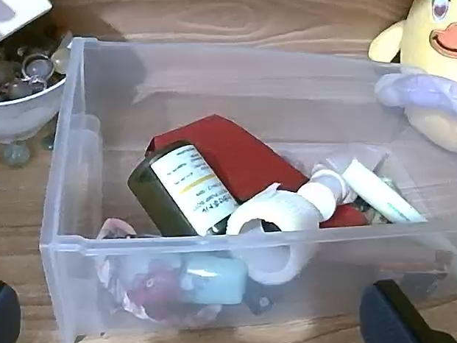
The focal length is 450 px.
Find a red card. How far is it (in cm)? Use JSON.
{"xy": [249, 157], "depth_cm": 26.9}
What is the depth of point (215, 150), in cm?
26.9
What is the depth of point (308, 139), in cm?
34.2
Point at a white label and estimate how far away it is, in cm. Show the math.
Position in the image: (183, 194)
Edge pixels: (169, 152), (219, 220)
Size in the image = sqrt((219 - 169)^2 + (220 - 152)^2) = 84 px
Actual size ≈ 4.1 cm
Depth = focal length * actual size / size in the image = 450 * 4.1 / 84 = 22.0 cm
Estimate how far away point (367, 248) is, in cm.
18.0
